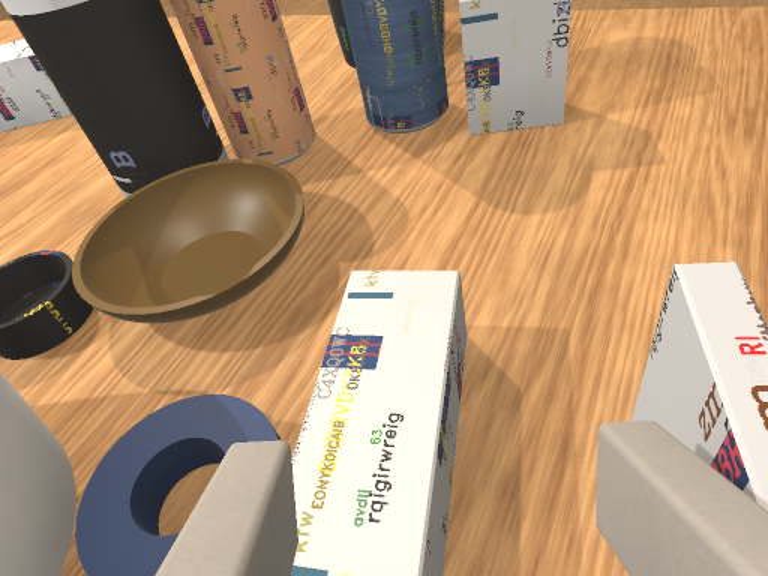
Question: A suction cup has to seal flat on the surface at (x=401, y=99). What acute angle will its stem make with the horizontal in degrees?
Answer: ~0°.

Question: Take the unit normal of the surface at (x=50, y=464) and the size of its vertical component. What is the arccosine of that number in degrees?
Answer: ~83°.

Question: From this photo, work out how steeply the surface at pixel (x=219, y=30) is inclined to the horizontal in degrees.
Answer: ~90°.

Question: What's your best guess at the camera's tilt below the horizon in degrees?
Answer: ~44°.

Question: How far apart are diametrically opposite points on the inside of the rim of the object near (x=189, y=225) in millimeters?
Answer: ~104 mm.

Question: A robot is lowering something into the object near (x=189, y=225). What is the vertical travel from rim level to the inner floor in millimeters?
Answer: ~26 mm.

